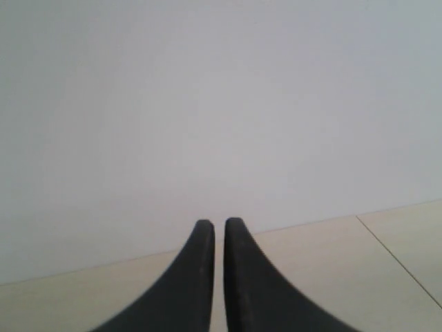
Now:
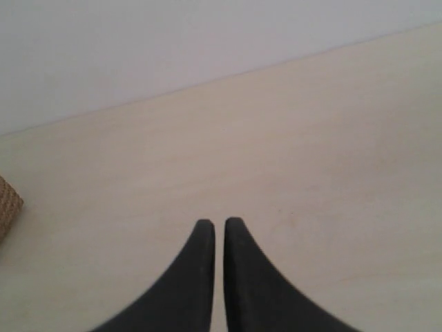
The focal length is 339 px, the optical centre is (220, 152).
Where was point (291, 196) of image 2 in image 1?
out of view
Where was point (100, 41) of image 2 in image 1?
[94, 223]
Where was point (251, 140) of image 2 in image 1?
hidden
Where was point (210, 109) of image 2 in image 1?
hidden
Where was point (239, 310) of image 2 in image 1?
on the gripper
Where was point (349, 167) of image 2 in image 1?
out of view
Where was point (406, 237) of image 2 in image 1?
out of view
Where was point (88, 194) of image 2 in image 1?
out of view
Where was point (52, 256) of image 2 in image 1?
out of view
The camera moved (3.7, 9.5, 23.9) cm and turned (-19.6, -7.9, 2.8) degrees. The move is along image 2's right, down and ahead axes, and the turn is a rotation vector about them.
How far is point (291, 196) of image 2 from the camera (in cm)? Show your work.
In image 1: out of view, so can't triangulate
Depth ≈ 37.2 cm
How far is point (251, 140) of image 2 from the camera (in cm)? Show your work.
In image 1: hidden, so can't triangulate
Depth ≈ 47.8 cm
